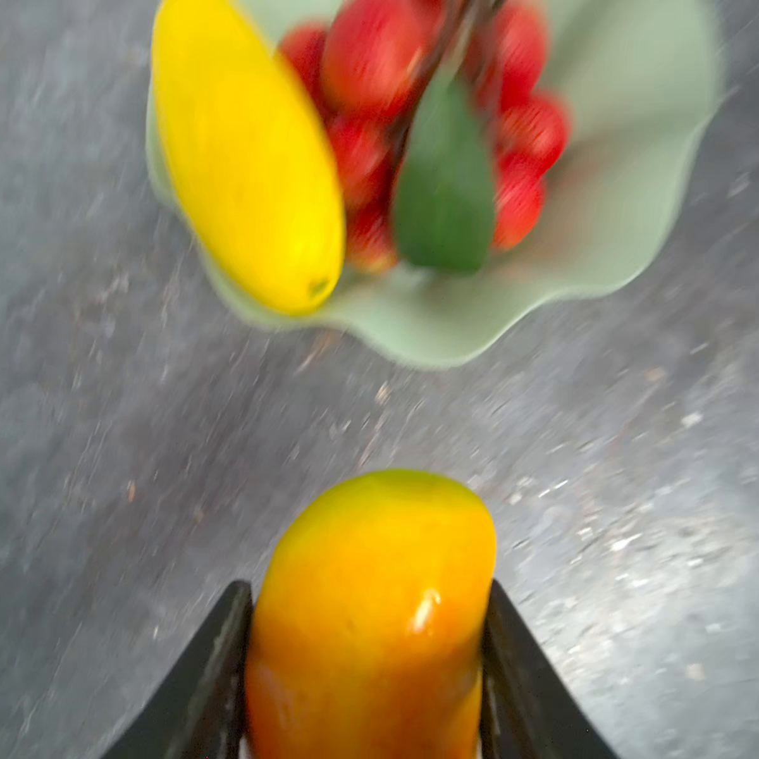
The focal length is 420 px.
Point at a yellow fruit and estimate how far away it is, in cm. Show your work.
Position in the image: (250, 150)
Edge pixels: (169, 177), (324, 131)
Apparent span = √((324 − 169)² + (177 − 131)²) = 162 px
True span ≈ 5.6 cm
Distance from the camera = focal length × true span ÷ apparent span = 420 × 5.6 ÷ 162 = 14.5 cm
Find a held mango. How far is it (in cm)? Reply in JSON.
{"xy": [374, 611], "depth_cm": 7.2}
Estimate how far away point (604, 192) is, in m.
0.177
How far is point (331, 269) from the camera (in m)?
0.146
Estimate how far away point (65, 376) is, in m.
0.236
